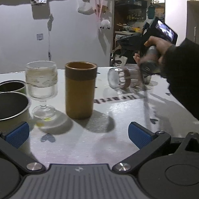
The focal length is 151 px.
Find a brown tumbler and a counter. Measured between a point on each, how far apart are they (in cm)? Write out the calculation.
Brown tumbler: at (80, 89), depth ≈ 31.9 cm
Counter: at (119, 134), depth ≈ 29.4 cm
Difference in the image plane ≈ 12.3 cm
Depth difference = 31.9 - 29.4 = 2.5 cm
Distance = sqrt(difference in the image plane^2 + depth difference^2) = sqrt(12.3^2 + 2.5^2) = 12.6 cm
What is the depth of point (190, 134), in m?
0.08
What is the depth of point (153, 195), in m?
0.04
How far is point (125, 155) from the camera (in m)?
0.24
